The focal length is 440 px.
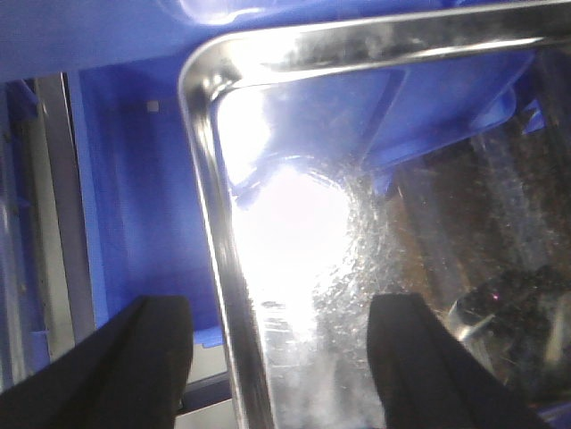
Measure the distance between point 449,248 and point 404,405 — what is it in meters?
0.173

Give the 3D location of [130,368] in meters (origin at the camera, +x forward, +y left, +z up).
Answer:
(0.085, 0.027, -0.033)

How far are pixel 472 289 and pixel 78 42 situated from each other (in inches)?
8.49

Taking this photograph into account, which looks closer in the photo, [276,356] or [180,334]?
[180,334]

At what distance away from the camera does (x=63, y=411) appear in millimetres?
64

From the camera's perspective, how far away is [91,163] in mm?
555

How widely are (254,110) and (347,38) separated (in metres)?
0.054

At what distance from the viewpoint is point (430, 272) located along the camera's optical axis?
0.231 meters

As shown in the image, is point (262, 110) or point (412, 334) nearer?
point (412, 334)

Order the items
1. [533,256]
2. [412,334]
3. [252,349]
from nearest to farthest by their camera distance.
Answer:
[412,334], [252,349], [533,256]

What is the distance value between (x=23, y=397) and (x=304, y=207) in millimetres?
174

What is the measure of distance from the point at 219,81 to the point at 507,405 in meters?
0.166

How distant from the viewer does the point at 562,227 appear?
242 mm

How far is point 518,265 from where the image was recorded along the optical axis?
0.768ft

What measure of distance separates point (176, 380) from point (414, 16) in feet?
0.606

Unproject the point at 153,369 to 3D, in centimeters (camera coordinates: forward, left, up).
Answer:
(8.7, 2.3, -3.4)

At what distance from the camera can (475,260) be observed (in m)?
0.235

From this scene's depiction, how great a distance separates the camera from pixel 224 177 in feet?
0.681

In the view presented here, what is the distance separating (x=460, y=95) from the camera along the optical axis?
0.246 meters

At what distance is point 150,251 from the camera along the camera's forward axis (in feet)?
2.317

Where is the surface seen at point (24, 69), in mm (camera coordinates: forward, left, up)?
(167, 93, 47)

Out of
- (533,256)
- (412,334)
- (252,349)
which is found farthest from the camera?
(533,256)
